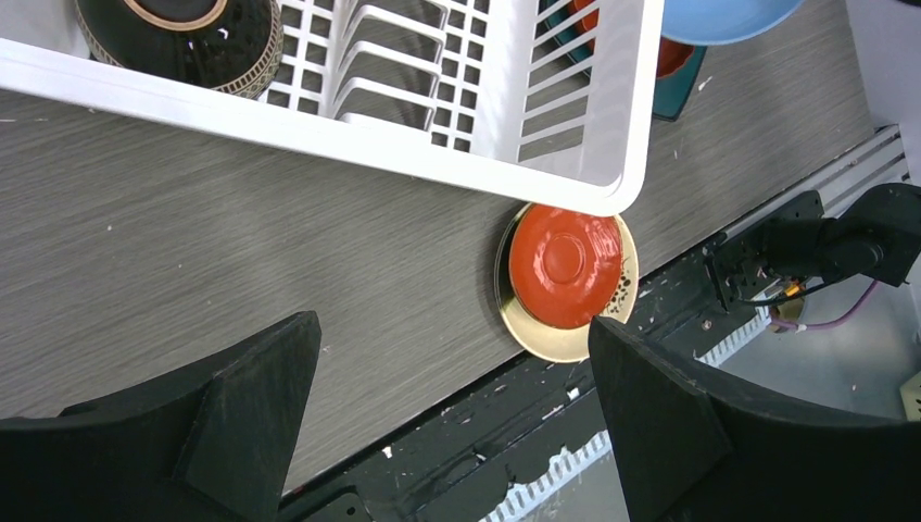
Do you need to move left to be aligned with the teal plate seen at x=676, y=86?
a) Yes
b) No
b) No
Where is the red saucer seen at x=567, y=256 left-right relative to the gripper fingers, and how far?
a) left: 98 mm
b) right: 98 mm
b) right: 98 mm
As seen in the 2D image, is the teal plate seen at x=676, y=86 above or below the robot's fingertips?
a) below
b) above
b) above
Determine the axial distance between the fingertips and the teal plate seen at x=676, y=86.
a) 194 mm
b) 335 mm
b) 335 mm
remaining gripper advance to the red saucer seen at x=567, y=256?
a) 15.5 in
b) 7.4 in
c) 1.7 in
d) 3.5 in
b) 7.4 in
